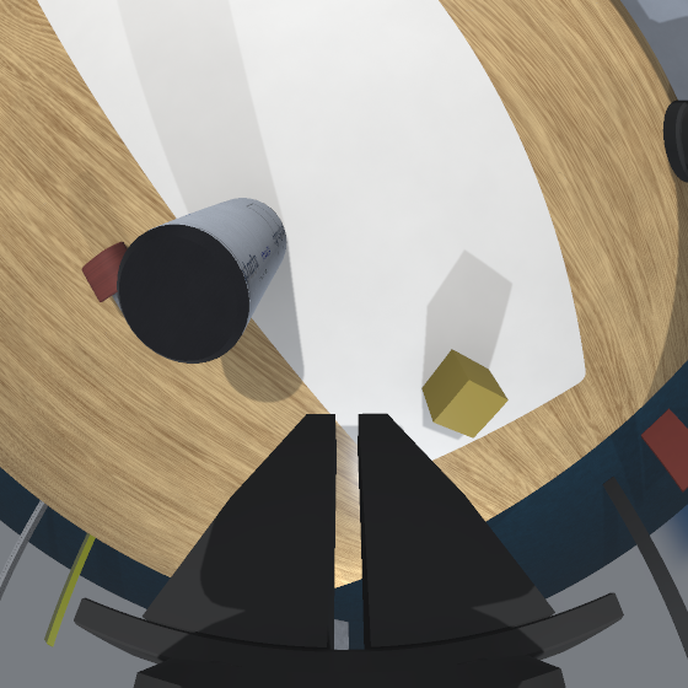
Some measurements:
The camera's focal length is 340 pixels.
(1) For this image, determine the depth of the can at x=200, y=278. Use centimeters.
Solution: 12.7 centimeters
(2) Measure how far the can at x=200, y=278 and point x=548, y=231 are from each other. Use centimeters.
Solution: 25.9 centimeters
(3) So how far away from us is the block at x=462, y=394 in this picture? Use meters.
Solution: 0.253 meters
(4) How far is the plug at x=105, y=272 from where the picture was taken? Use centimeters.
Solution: 21.0 centimeters
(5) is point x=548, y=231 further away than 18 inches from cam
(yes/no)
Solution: no
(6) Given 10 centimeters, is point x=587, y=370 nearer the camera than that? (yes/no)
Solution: no
